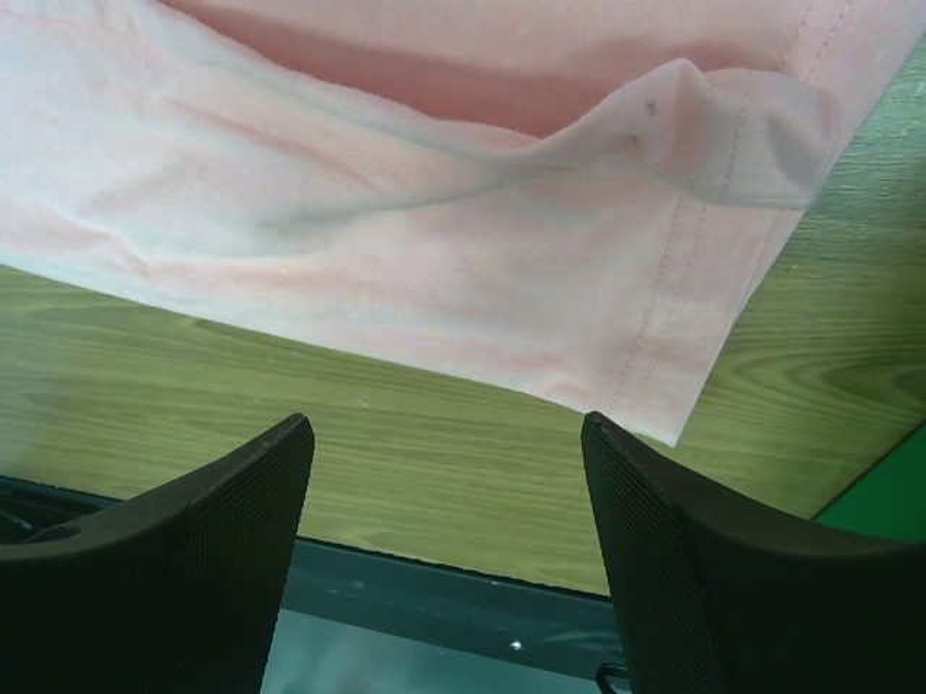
Is the pink cloth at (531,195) leftward or rightward of the gripper? -> Right.
Project the fingertip-to-pink cloth vector onto the approach axis: how long is it? No need to be exact. -> 6 cm.
